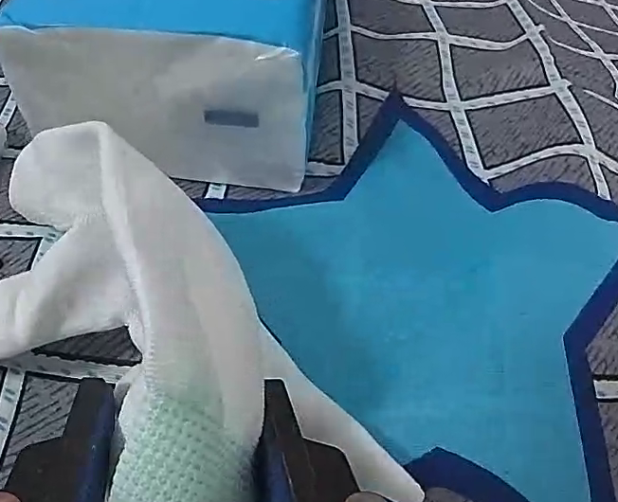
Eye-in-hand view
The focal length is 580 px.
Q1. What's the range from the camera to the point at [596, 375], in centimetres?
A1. 14.2

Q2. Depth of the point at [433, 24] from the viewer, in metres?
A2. 0.244

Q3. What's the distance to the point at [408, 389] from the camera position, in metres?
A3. 0.136

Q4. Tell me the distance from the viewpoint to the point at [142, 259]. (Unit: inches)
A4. 4.4

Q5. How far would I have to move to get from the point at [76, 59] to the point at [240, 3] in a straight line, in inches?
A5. 1.8

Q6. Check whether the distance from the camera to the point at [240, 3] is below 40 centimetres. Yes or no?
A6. Yes

